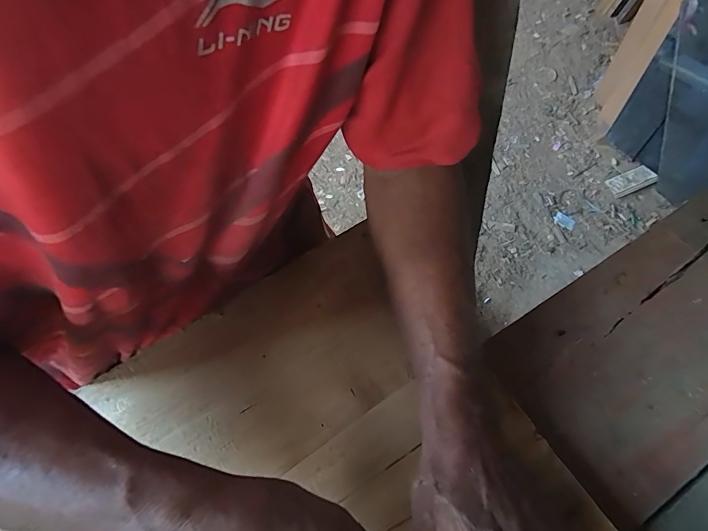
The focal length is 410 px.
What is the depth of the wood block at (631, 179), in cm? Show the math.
Edges: (610, 190), (654, 172)
True span ≈ 17.3 cm
Span in pixels = √((654 - 610)² + (190 - 172)²) = 48 px
Distance = focal length × true span / span in pixels = 410 × 17.3 / 48 = 147.8 cm
